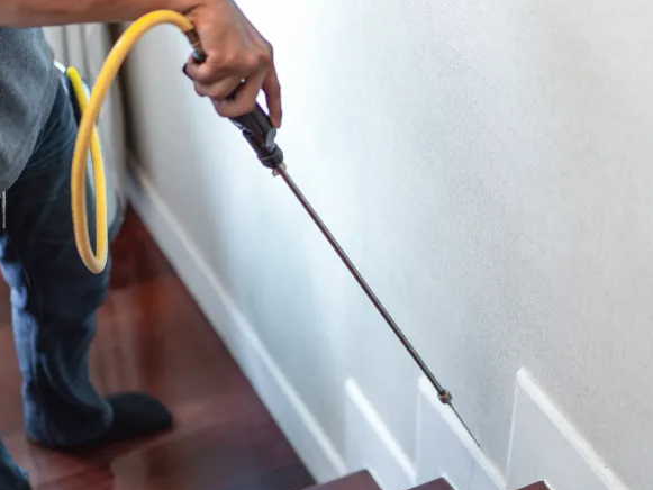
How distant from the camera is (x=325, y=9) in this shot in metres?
1.34

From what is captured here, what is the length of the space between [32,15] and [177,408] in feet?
4.09

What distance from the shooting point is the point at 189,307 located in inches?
89.9

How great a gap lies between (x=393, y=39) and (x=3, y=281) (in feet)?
4.61

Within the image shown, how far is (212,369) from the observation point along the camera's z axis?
2.13 metres

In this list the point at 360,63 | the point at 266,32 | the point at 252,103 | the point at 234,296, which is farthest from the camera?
the point at 234,296

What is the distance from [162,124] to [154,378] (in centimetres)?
53

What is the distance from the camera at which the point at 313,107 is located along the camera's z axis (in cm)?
147

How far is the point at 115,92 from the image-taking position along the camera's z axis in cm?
231

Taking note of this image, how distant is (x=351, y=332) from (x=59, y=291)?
1.52 feet

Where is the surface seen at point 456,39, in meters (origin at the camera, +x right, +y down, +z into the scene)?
(0.14, -0.21, 1.07)

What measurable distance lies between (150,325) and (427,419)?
0.95 meters

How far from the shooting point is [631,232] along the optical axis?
0.91 metres

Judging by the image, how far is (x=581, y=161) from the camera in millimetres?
941

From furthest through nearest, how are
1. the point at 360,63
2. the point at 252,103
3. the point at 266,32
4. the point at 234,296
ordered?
the point at 234,296
the point at 266,32
the point at 360,63
the point at 252,103

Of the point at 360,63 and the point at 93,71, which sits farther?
the point at 93,71

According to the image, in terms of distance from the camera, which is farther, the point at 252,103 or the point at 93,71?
the point at 93,71

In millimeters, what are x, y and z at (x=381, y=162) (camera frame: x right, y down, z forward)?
(71, -106, 1327)

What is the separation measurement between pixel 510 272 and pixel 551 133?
0.20 m

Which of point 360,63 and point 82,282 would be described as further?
point 82,282

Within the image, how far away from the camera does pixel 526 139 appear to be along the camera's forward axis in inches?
39.7

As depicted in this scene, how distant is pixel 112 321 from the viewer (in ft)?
7.32

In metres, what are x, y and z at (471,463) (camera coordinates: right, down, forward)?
(0.19, 0.29, 1.37)
